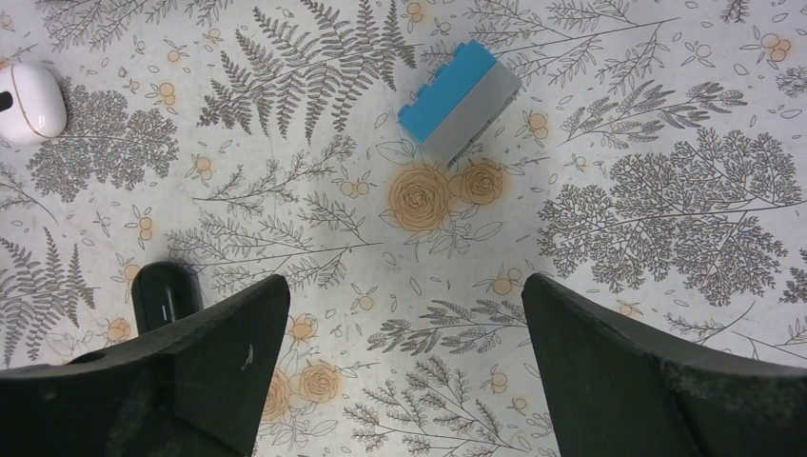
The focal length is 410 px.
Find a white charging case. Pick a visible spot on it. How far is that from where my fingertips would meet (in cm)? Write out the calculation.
Where the fingertips would meet: pixel (405, 284), depth ~ 14.9 cm
White charging case: pixel (31, 102), depth ~ 27.7 cm
Ahead = object depth - fingertip depth = 27.7 - 14.9 = 12.8 cm
Right of the fingertips ~ -25.4 cm
Down from the fingertips ~ -10.7 cm
Distance = sqrt(ahead**2 + right**2 + down**2) = sqrt(12.8**2 + (-25.4)**2 + (-10.7)**2) = 30.4 cm
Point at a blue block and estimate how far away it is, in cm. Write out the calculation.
Position in the image: (422, 116)
Edge pixels: (407, 129), (483, 47)
Span in the image = sqrt((483 - 407)**2 + (129 - 47)**2) = 112 px
Real span ~ 6.3 cm
Distance = focal length * real span / span in the image = 410 * 6.3 / 112 = 23.1 cm
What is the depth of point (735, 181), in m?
0.247
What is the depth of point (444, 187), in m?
0.267
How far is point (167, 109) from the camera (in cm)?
28.9
